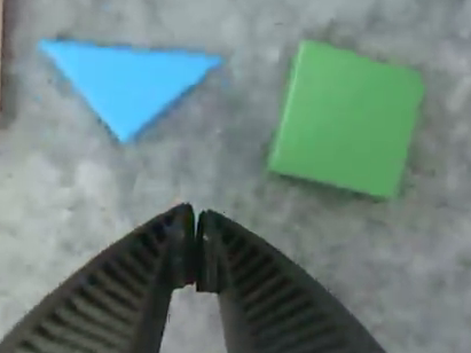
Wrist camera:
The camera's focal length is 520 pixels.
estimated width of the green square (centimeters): 3.5
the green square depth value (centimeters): 13.8
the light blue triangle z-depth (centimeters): 13.4
